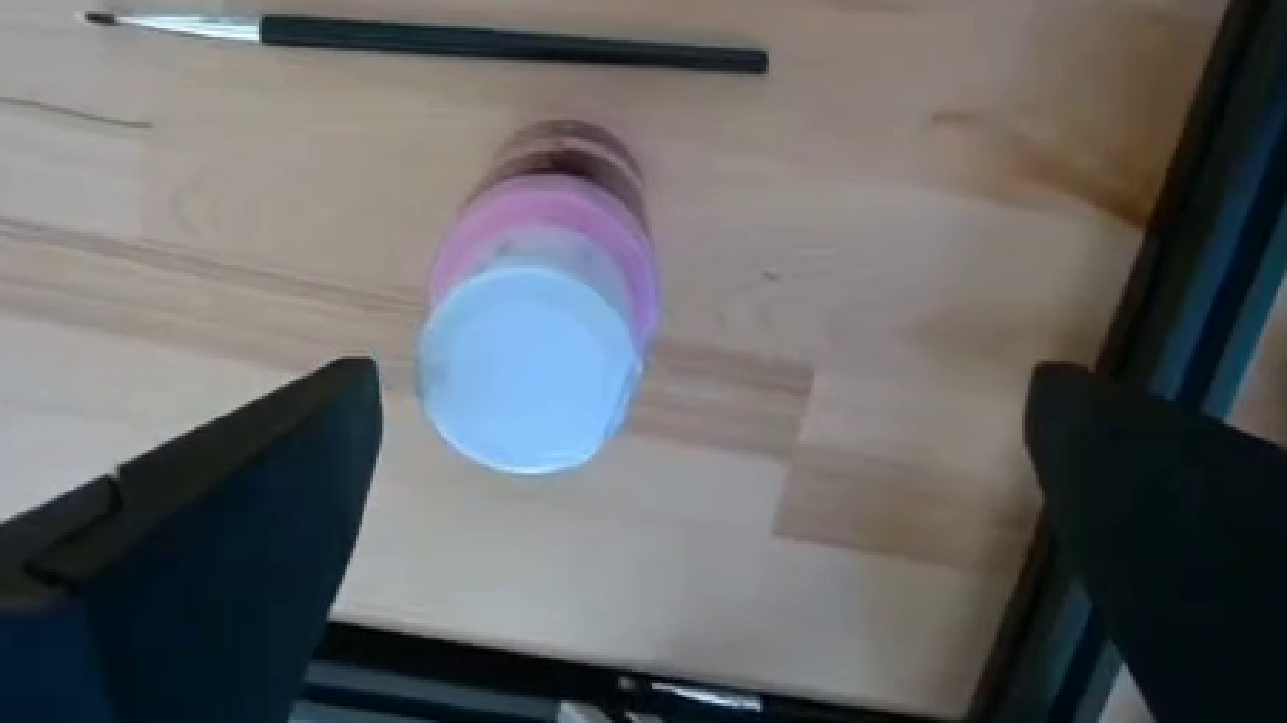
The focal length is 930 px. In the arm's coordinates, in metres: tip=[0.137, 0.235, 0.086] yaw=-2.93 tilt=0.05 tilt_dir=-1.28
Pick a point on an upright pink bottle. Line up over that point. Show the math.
Upright pink bottle: at (533, 320)
Spot straight below the gripper: (678, 190)
Gap right in the image ≈ -0.020 m
Gap up in the image ≈ 0.010 m (as if seen from straight overhead; perspective puts the point's pixel below the landing spot)
Image right, in the arm's axes = (cos(yaw), sin(yaw)) = (cos(-2.93), sin(-2.93)) = (-0.978, -0.210)
Image up, in the arm's axes = (-sin(yaw), cos(yaw)) = (0.210, -0.978)
Move = gap right × image right + gap up × image up = -0.020 × (-0.978, -0.210) + 0.010 × (0.210, -0.978) = (0.022, -0.006) m
New position = tip + move = (0.137, 0.235) + (0.022, -0.006) = (0.159, 0.229) m
Distance to move = √(0.022² + (-0.006)²) = 0.023 m
Lined up before the move (within 0.02 m)? 0.023 ≥ 0.02, so no
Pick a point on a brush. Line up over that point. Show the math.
Brush: at (434, 38)
Spot straight below the gripper: (678, 190)
Gap right in the image ≈ -0.051 m
Gap up in the image ≈ 0.033 m
Image right, in the arm's axes = (cos(yaw), sin(yaw)) = (cos(-2.93), sin(-2.93)) = (-0.978, -0.210)
Image up, in the arm's axes = (-sin(yaw), cos(yaw)) = (0.210, -0.978)
Move = gap right × image right + gap up × image up = -0.051 × (-0.978, -0.210) + 0.033 × (0.210, -0.978) = (0.057, -0.022) m
New position = tip + move = (0.137, 0.235) + (0.057, -0.022) = (0.194, 0.213) m
Distance to move = √(0.057² + (-0.022)²) = 0.061 m
Lined up before the move (within 0.02 m)? 0.061 ≥ 0.02, so no
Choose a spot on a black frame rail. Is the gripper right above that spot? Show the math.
Black frame rail: at (1262, 226)
Spot straight below the gripper: (678, 190)
Gap right in the image ≈ 0.118 m
Gap up in the image ≈ -0.002 m
Image right, in the arm's axes = (cos(yaw), sin(yaw)) = (cos(-2.93), sin(-2.93)) = (-0.978, -0.210)
Image up, in the arm's axes = (-sin(yaw), cos(yaw)) = (0.210, -0.978)
Move = gap right × image right + gap up × image up = 0.118 × (-0.978, -0.210) + (-0.002) × (0.210, -0.978) = (-0.116, -0.023) m
New position = tip + move = (0.137, 0.235) + (-0.116, -0.023) = (0.021, 0.212) m
Distance to move = √((-0.116)² + (-0.023)²) = 0.118 m
Lined up (within 0.02 m)? 0.118 ≥ 0.02, so no
